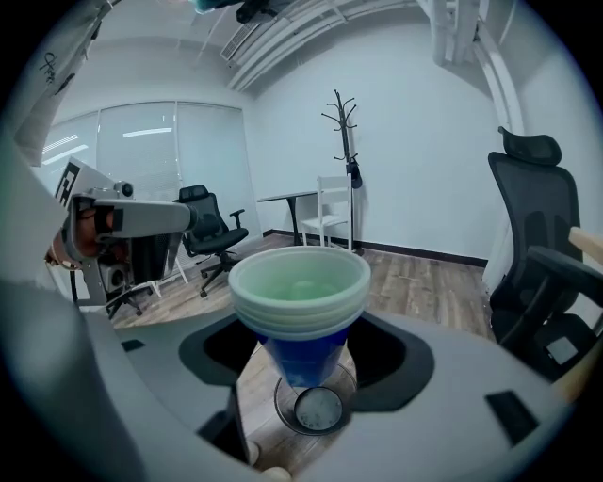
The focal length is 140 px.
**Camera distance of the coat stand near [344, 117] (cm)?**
114.4 cm.

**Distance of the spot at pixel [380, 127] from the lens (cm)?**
110.2 cm.

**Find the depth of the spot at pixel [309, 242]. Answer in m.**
2.072 m.

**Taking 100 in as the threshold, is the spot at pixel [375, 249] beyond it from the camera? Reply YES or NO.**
NO.

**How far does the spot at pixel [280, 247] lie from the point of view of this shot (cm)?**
204.4 cm.

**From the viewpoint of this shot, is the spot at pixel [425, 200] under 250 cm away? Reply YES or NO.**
YES.

